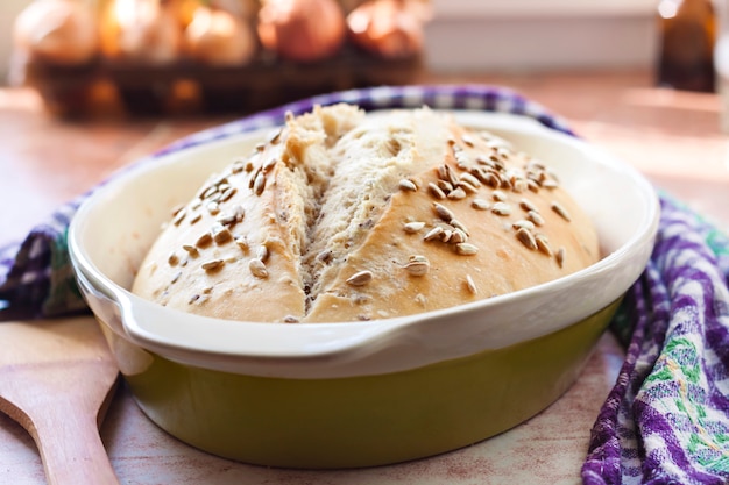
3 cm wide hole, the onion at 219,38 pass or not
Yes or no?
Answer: no
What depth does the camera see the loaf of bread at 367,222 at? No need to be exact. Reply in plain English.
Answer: 59 cm from the camera.
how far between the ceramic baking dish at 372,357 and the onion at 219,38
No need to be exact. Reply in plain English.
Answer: Estimated: 75 cm.
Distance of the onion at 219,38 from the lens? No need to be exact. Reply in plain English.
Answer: Depth: 120 cm.
